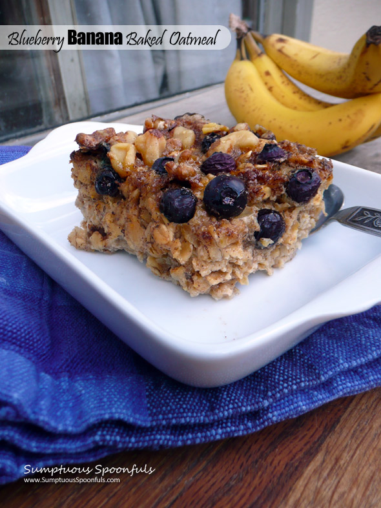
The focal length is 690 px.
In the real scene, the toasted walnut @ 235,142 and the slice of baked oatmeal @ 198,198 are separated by 3 centimetres, point to point.
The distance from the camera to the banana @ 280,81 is 42 centimetres.
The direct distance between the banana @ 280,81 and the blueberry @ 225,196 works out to 21 centimetres.
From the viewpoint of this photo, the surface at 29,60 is 46 centimetres away.
